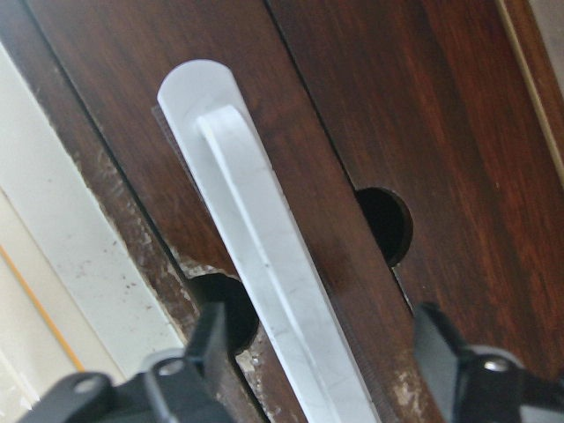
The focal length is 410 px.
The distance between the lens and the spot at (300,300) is 14 centimetres.
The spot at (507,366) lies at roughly 10 centimetres from the camera.
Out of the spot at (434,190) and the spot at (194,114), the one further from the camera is the spot at (434,190).
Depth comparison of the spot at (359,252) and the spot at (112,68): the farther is the spot at (359,252).
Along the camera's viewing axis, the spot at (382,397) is 19 centimetres out.
